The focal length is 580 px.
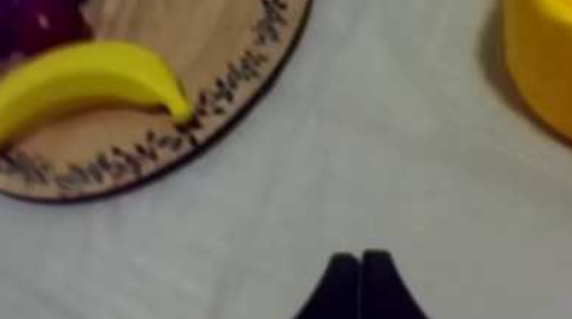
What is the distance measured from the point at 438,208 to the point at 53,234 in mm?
224

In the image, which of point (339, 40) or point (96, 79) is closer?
point (96, 79)

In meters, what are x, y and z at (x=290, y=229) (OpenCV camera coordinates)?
(0.002, 0.038, 0.309)

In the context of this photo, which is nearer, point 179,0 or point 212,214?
point 212,214

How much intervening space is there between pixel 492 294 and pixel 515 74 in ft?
0.41

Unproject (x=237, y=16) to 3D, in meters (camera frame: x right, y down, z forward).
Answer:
(-0.032, -0.090, 0.359)

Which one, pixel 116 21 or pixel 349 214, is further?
pixel 116 21

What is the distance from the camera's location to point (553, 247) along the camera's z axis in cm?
28.8

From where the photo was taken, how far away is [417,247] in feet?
0.98

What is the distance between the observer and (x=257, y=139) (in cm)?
33.3

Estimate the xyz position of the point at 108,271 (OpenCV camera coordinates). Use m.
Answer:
(-0.101, 0.063, 0.310)

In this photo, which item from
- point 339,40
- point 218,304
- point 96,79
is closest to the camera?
point 218,304

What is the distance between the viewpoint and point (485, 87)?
331mm

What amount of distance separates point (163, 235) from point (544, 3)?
23.0cm

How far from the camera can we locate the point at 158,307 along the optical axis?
0.982 ft

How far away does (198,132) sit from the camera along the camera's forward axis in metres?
0.32

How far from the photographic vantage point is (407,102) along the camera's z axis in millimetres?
332

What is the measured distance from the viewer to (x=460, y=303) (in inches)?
11.15

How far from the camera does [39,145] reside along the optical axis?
0.34 metres

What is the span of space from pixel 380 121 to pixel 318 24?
0.262ft

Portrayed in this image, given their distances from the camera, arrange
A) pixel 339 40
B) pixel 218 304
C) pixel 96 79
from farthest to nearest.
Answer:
pixel 339 40, pixel 96 79, pixel 218 304

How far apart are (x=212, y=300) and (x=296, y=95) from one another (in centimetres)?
12.9

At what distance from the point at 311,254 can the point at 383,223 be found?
4.2 cm
